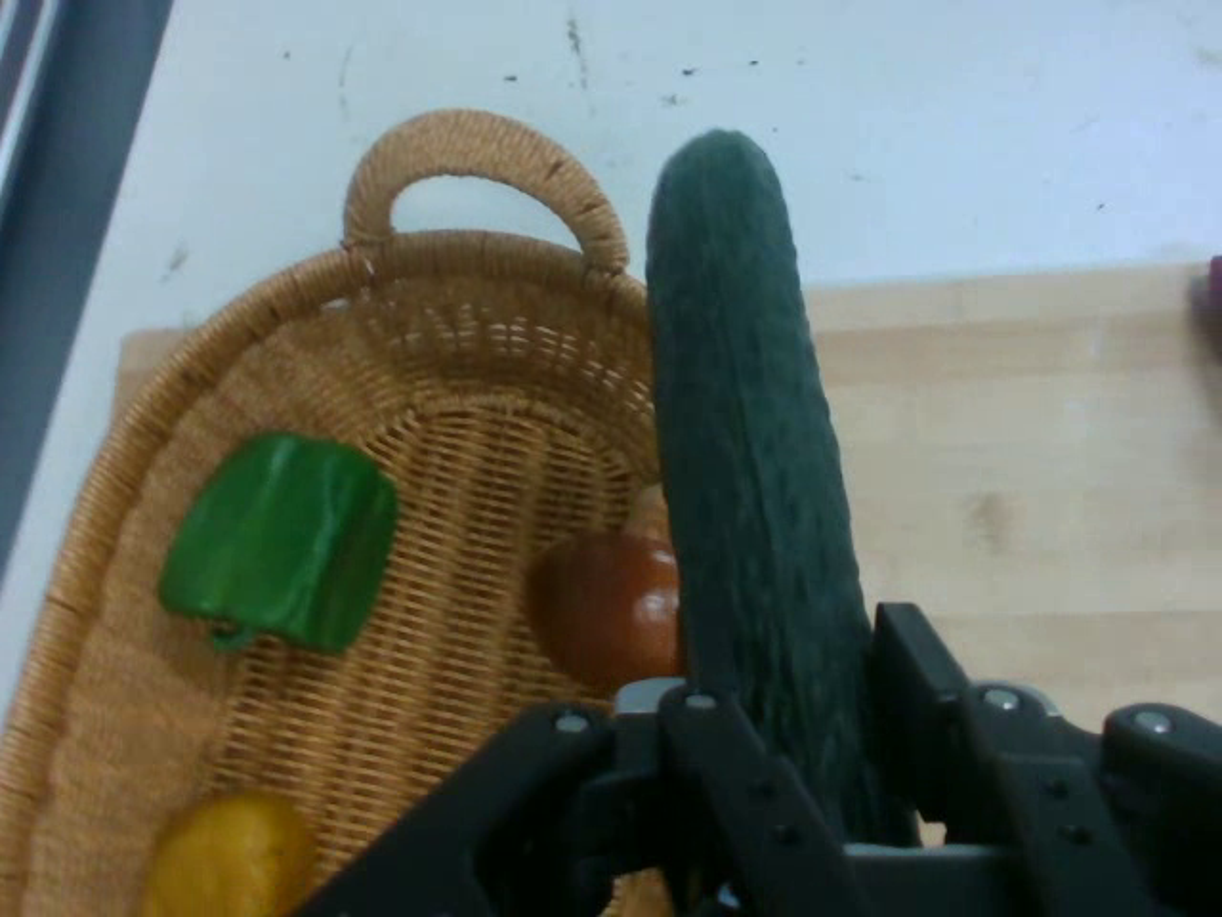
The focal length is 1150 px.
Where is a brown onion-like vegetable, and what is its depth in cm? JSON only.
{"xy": [600, 591], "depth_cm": 39.8}
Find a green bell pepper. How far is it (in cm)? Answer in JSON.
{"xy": [281, 543], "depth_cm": 43.2}
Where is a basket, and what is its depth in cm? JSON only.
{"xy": [472, 358], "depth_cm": 49.0}
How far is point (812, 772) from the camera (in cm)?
15.6
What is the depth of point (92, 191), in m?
0.553
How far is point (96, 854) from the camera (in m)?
0.450
